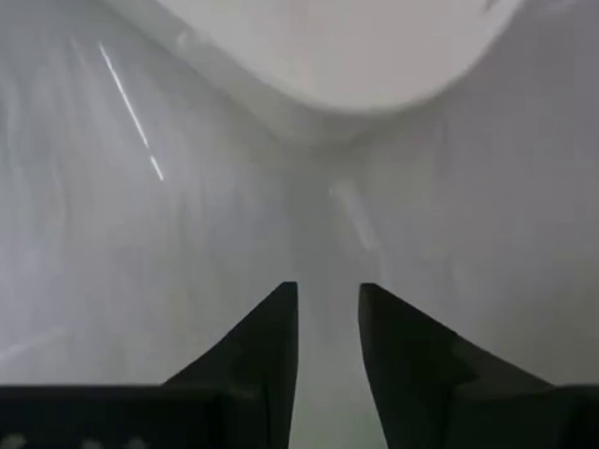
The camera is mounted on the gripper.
Work out how far point 319,192 is from the camera's viewpoint. Report lengths in millimeters. No need to be exact. Tell me briefly.
About 159 mm.
Work out how far point 28,322 is from the camera's viewpoint. Report lengths in millimeters. No need to be exact. Tell me briefly.
About 156 mm.
Work out how far point 464,127 is from the camera's viewpoint. Report lengths in millimeters. No need to be exact. Tell me briefly.
About 161 mm.
Work out how far point 520,73 is from the camera's viewpoint. Report lengths in millimeters. No need to be exact. Tell me briefly.
About 162 mm.
Work out how far point 216,20 is from the camera's viewpoint. Report lengths in millimeters. No need to be exact. Tell me briefly.
About 155 mm.
